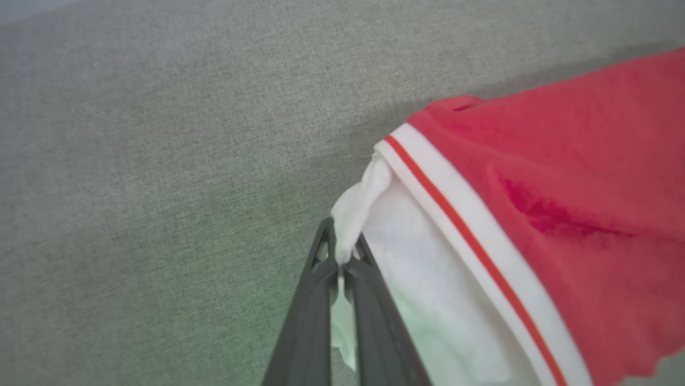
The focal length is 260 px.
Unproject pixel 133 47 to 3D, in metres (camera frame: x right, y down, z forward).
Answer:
(-0.126, -0.084, 0.155)

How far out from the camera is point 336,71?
159mm

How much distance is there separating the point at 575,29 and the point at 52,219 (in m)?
0.341

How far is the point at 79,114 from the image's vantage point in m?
0.144

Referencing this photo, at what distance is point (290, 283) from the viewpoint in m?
0.132

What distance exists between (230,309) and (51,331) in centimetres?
9.2

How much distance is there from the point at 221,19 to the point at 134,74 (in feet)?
0.202

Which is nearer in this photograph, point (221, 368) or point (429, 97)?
point (221, 368)

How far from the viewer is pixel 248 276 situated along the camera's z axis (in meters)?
0.131

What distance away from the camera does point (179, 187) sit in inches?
5.46

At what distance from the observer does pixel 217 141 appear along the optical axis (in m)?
0.145

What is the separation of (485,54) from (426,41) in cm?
3.9

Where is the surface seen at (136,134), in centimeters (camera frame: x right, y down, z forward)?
(-11.4, -2.8, 14.3)

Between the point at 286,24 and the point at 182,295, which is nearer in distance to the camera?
the point at 182,295

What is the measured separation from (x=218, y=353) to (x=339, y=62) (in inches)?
6.67

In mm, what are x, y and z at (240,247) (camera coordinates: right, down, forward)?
(-51, 32, 134)

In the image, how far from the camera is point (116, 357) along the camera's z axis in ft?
0.398

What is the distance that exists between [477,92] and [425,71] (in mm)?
34

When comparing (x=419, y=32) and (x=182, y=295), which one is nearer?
(x=182, y=295)

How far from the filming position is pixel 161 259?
0.429 feet

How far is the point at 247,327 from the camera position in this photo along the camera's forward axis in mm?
127
